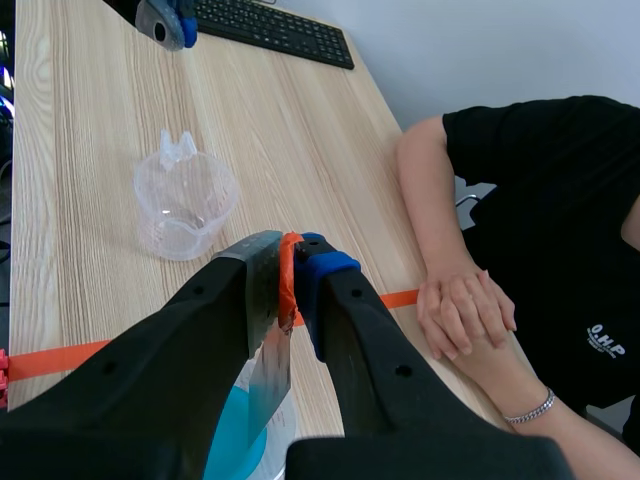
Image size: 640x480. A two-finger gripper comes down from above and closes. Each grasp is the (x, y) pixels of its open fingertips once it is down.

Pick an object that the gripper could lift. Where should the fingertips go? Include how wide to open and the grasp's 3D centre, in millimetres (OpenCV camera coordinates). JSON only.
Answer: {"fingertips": [[111, 193], [162, 206]], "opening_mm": 46, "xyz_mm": [-178, -36, 368]}

